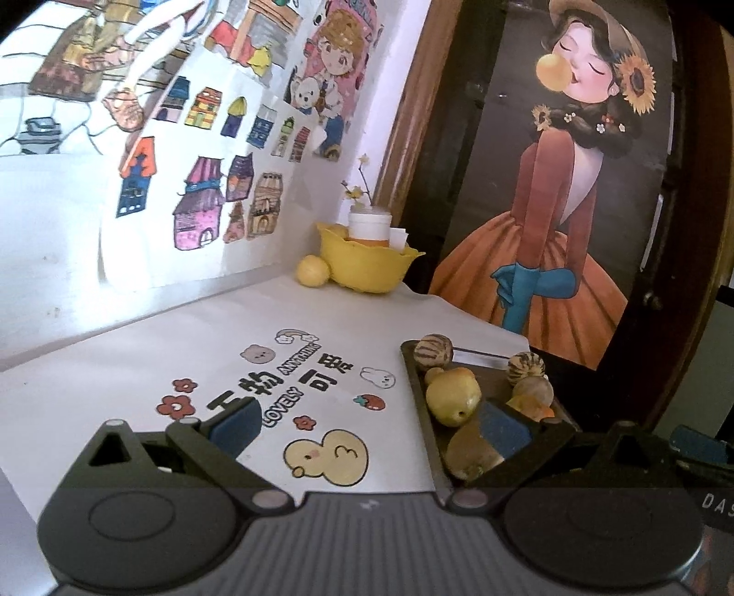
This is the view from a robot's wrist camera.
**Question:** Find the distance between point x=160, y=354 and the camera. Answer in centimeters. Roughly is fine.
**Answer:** 28

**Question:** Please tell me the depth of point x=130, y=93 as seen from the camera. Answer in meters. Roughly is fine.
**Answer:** 0.20

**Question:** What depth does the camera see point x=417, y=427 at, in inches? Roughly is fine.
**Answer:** 12

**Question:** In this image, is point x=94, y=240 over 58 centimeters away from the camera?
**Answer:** no

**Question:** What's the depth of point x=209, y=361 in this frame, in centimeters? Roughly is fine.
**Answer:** 30

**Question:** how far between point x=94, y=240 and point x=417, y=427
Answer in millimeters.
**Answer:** 356

